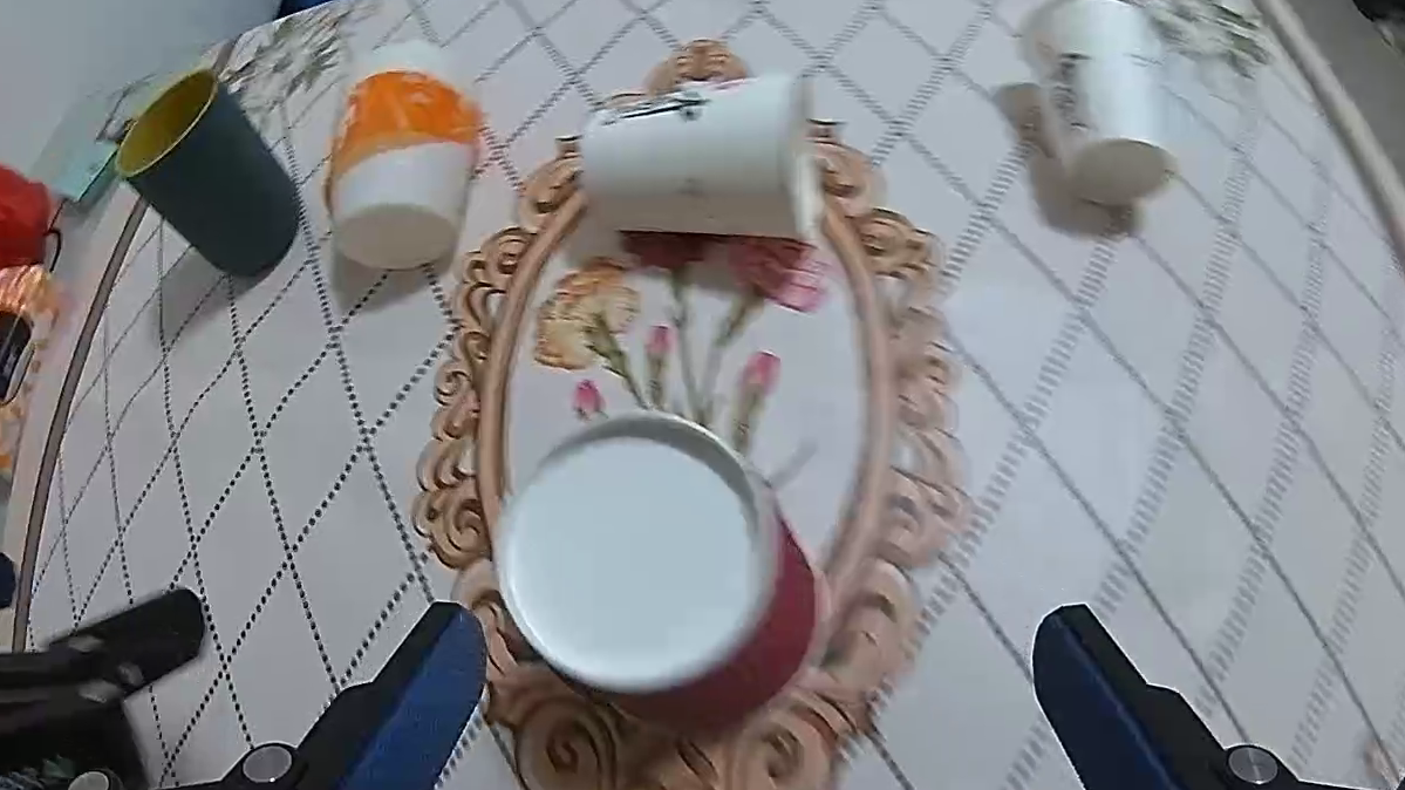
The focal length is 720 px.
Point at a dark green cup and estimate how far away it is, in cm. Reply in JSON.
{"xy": [191, 156], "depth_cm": 24.7}
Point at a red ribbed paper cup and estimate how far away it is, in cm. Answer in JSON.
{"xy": [654, 569], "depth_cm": 14.9}
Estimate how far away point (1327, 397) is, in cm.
26.8
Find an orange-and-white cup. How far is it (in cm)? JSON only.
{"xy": [407, 135], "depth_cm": 27.3}
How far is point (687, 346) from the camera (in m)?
0.295
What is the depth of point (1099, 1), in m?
0.281
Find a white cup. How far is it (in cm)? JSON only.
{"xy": [1090, 45], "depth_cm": 28.1}
